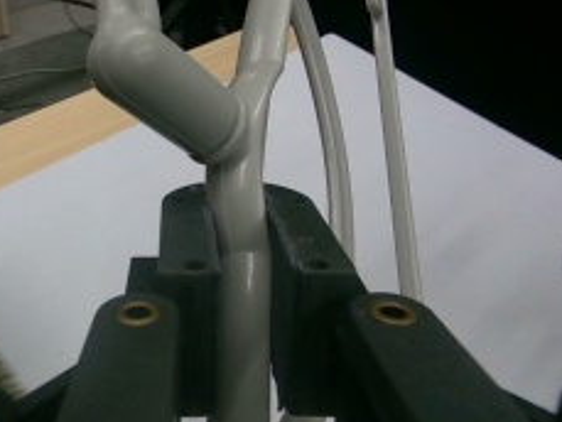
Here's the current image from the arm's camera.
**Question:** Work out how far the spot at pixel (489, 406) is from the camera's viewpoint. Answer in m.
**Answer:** roughly 0.061 m

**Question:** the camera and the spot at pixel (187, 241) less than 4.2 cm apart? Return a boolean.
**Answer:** false

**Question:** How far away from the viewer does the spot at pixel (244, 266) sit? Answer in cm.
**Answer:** roughly 9.3 cm

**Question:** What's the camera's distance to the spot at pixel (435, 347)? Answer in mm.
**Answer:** roughly 71 mm

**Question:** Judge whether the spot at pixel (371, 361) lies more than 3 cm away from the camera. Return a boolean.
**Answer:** true

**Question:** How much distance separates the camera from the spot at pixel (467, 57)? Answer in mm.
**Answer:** roughly 1143 mm

